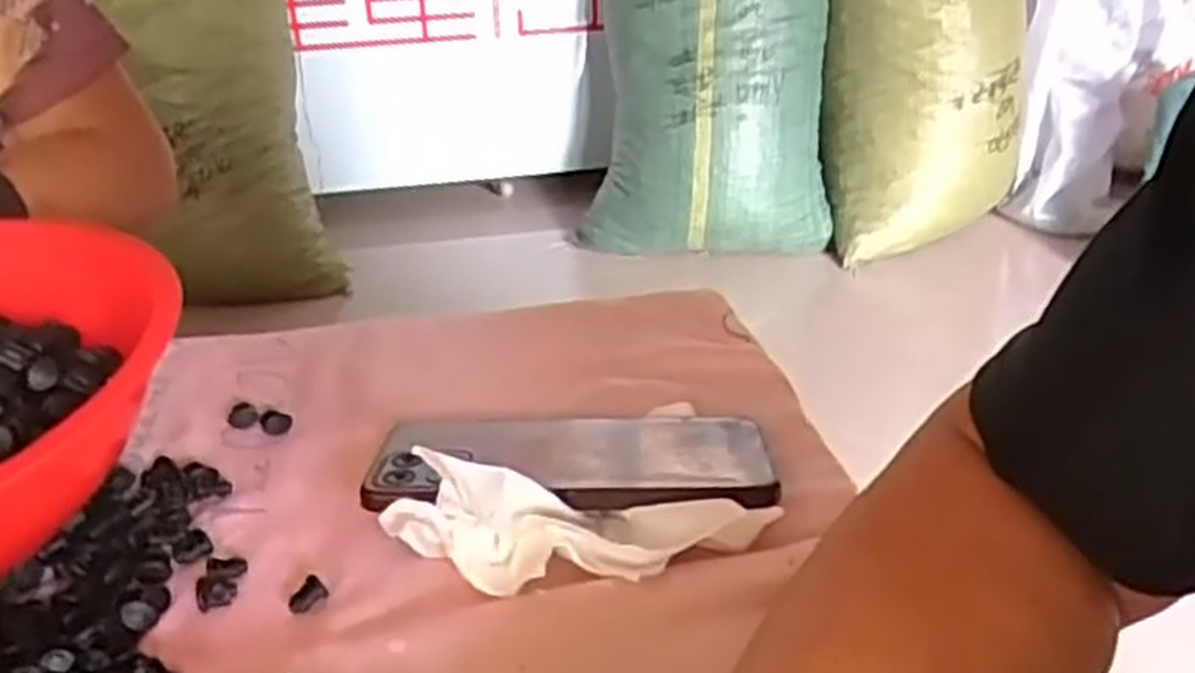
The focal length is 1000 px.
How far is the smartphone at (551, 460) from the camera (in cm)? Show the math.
Edge pixels: (371, 465), (773, 465)
Physical size across the view ~ 16.5 cm
Size in pixels = 773 - 371 = 402 px
Depth = focal length * physical size / size in pixels = 1000 * 16.5 / 402 = 41.0 cm
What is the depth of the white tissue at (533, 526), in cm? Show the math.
Edge pixels: (412, 452), (781, 513)
Physical size across the view ~ 13.5 cm
Size in pixels = sqrt((781 - 412)**2 + (513 - 452)**2) = 374 px
Depth = focal length * physical size / size in pixels = 1000 * 13.5 / 374 = 36.1 cm
